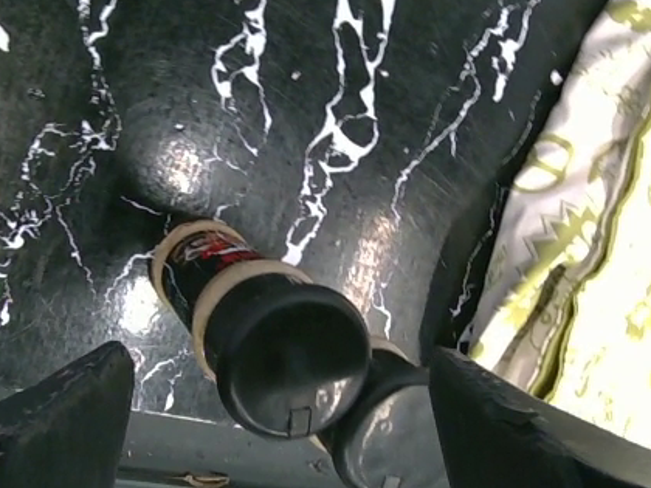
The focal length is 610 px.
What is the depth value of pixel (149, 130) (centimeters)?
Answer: 22.1 centimeters
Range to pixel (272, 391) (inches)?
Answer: 5.6 inches
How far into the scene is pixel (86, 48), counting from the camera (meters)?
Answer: 0.207 meters
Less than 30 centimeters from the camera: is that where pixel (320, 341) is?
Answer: Yep
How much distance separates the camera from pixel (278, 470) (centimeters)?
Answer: 27.9 centimeters
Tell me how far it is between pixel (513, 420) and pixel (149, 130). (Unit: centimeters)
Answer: 16.9 centimeters
